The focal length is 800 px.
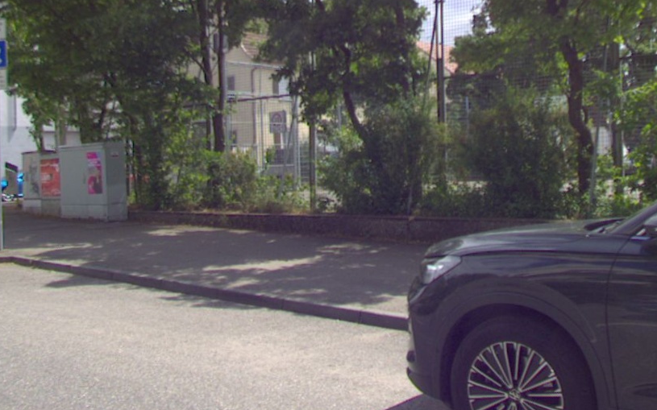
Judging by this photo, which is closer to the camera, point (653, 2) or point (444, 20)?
point (653, 2)

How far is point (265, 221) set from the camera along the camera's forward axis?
1380 centimetres

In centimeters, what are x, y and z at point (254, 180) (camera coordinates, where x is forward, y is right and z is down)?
(1530, -140, -47)

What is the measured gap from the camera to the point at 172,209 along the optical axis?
1602cm

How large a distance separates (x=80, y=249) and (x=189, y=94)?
153 inches

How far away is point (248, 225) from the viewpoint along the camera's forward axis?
1414 centimetres

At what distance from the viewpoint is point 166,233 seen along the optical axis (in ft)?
47.7

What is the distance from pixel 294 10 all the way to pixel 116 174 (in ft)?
18.1

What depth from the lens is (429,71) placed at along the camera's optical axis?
499 inches

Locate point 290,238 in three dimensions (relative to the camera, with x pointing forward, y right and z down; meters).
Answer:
(13.27, -0.62, 0.52)

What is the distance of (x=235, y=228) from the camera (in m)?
14.3

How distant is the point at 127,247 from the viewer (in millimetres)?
12641

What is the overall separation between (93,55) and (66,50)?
91 cm

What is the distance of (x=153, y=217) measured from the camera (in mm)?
15959

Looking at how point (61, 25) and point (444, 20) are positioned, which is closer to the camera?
point (444, 20)

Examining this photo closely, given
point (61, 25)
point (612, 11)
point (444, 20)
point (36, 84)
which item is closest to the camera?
point (612, 11)

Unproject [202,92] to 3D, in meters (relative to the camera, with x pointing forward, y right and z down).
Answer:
(15.16, -2.39, -2.08)

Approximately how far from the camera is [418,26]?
40.9ft

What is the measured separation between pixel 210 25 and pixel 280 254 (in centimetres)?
555

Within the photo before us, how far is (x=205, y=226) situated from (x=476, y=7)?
665cm

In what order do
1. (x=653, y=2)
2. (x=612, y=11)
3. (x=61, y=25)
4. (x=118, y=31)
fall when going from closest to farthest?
(x=653, y=2)
(x=612, y=11)
(x=118, y=31)
(x=61, y=25)

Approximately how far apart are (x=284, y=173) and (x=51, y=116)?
8.41m

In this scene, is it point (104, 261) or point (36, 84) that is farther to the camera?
point (36, 84)
